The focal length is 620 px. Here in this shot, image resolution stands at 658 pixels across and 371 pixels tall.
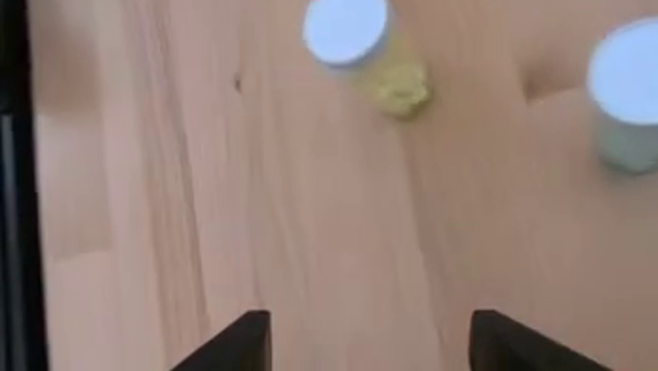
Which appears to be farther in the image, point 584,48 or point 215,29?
point 215,29

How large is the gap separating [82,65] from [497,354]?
0.844 ft

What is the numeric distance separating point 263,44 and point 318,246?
0.288ft

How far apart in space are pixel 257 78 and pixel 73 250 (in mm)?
115

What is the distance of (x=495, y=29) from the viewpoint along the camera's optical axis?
0.715ft

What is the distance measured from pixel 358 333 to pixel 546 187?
0.081 m

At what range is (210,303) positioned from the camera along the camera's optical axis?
9.49 inches

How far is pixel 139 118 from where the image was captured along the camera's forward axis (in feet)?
0.903

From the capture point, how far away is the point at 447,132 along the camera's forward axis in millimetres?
217

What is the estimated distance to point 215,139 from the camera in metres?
0.256

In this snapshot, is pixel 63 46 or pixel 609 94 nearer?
pixel 609 94

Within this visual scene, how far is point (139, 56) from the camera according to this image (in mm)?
283

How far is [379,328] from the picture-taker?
0.211 meters

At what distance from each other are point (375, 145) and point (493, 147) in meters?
0.043

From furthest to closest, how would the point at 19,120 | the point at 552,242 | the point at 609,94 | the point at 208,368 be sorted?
the point at 19,120 → the point at 552,242 → the point at 609,94 → the point at 208,368

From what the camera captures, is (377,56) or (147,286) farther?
(147,286)

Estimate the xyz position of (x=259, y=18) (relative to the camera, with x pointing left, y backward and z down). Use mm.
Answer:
(29, -260, -69)

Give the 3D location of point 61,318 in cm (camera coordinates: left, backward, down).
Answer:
(12.0, -27.0, 6.0)

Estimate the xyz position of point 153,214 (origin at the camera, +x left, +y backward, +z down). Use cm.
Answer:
(7.5, -26.2, 1.2)

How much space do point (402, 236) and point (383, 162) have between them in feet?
0.093

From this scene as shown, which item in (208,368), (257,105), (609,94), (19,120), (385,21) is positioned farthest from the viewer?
(19,120)

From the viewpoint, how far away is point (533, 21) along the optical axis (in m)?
0.213

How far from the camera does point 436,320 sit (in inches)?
8.04
